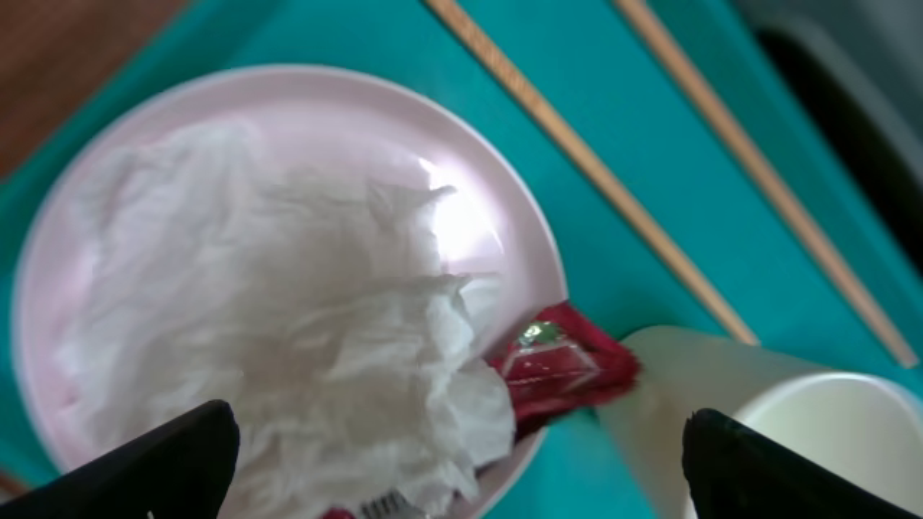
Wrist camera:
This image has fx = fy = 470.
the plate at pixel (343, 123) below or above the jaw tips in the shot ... above
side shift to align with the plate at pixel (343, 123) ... 4.2cm left
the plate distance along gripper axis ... 10.2cm
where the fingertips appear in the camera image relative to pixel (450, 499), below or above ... above
